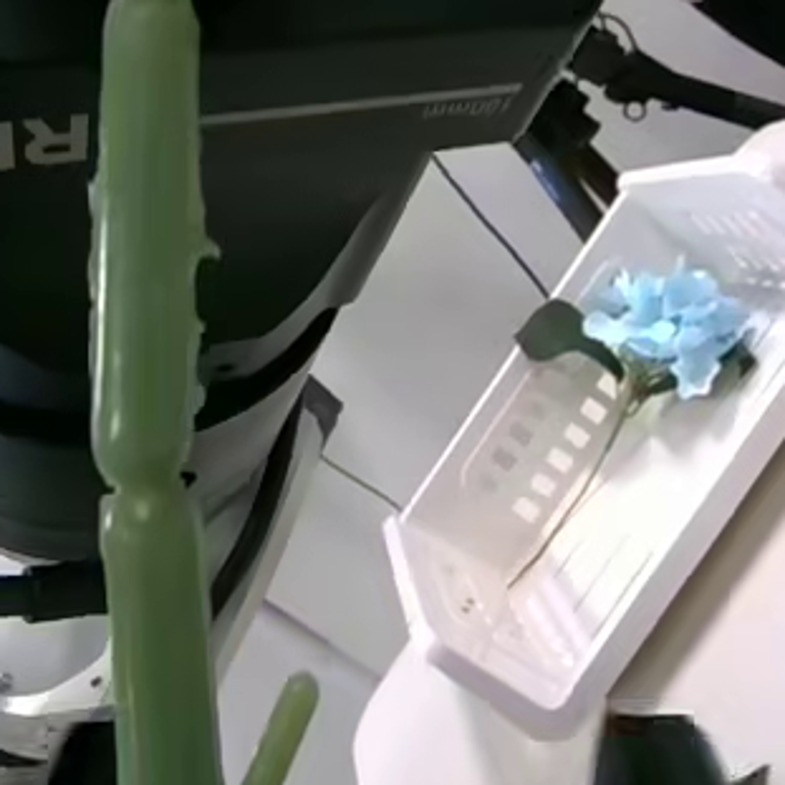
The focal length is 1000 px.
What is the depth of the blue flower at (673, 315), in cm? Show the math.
True span ≈ 8.7 cm
Edge pixels: (637, 369), (704, 271)
Span in the image = sqrt((704 - 637)^2 + (369 - 271)^2) = 119 px
Distance = focal length * true span / span in the image = 1000 * 8.7 / 119 = 73.1 cm
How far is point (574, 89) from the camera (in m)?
1.214
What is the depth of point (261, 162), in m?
0.112
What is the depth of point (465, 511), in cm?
81.4
